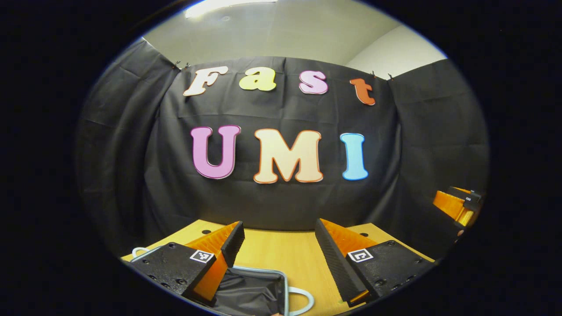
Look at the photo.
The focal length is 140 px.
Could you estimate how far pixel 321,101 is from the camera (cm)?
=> Around 70.4 cm.
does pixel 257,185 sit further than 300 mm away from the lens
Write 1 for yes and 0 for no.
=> 1
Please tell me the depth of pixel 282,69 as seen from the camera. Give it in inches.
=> Around 28.3 in.
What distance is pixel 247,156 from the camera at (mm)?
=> Around 677 mm.
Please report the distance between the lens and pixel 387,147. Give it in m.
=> Around 0.655 m.
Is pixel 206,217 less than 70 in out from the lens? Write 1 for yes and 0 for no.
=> 1
